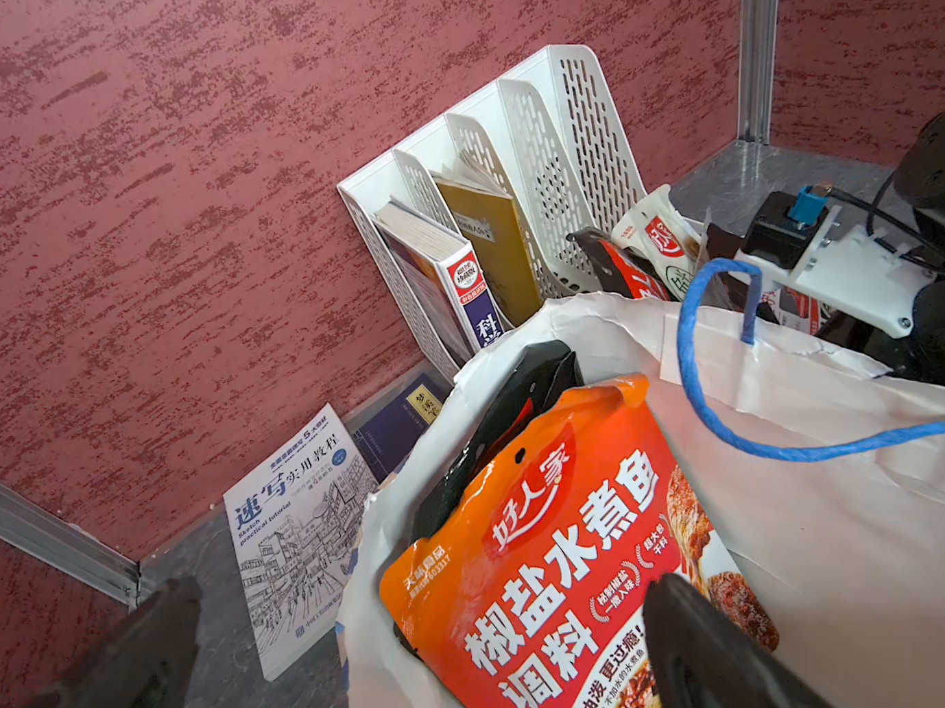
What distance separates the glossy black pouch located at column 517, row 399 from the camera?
0.27 m
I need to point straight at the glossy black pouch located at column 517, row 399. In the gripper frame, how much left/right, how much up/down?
0.06 m to the right, 0.06 m down
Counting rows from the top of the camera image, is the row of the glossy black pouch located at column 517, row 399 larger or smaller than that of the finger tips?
smaller
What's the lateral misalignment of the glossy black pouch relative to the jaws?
0.06 m to the right
